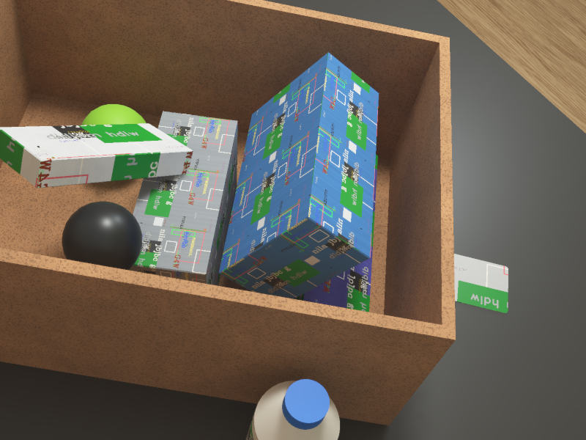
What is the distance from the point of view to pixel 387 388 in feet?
1.86

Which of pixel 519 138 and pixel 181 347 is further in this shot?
pixel 519 138

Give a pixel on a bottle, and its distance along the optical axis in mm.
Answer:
(295, 413), 481 mm

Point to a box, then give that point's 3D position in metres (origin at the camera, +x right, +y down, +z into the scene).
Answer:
(305, 185), at (0.009, -0.025, 0.528)

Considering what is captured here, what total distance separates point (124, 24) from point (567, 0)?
178.5 centimetres

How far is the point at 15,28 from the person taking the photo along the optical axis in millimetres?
684

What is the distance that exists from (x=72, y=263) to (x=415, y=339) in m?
0.23

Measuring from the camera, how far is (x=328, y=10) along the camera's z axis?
3.020 feet

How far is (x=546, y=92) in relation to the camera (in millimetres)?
1891

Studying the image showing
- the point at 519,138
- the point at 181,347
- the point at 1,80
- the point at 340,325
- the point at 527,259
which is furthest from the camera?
the point at 519,138

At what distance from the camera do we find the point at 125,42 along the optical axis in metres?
0.70

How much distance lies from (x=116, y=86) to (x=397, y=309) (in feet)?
1.18

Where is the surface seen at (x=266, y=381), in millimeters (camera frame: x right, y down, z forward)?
(-21, 127, 581)

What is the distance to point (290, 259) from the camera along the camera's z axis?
21.29 inches

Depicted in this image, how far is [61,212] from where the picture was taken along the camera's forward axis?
693 mm

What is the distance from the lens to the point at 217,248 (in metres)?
0.62

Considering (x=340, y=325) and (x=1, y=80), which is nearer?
(x=340, y=325)

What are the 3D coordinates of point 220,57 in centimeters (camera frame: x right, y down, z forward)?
(-6.9, -15.4, 70.0)

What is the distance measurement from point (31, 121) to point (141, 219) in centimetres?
24.1

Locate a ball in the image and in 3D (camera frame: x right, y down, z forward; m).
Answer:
[102,235], at (-0.131, 0.011, 0.510)
